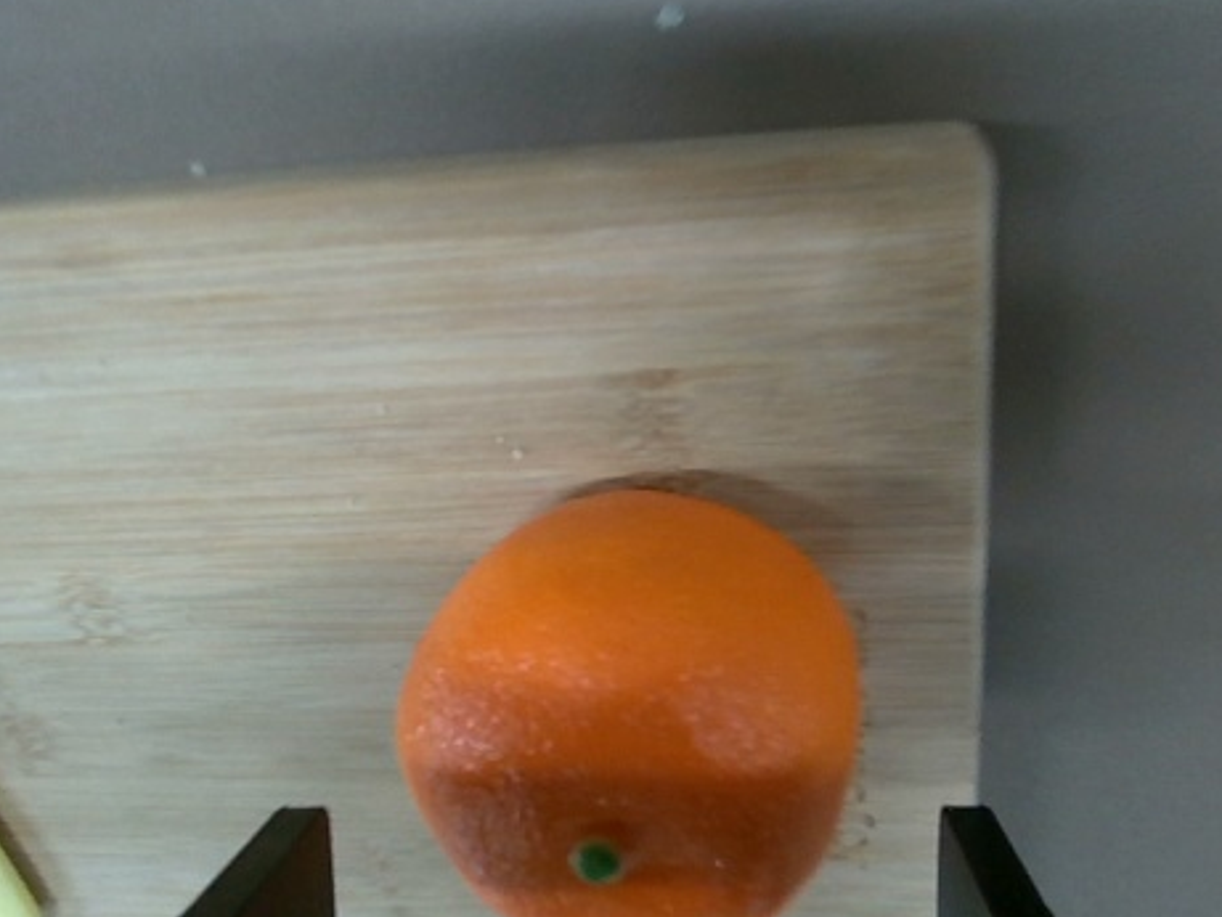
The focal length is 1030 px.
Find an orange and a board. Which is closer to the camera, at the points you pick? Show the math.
Orange: at (632, 693), depth ≈ 14.1 cm
Board: at (184, 443), depth ≈ 18.8 cm
Compare the depths: 14.1 < 18.8
Answer: orange
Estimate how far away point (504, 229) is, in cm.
16.5
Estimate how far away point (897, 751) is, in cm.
20.7
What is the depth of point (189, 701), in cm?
21.7
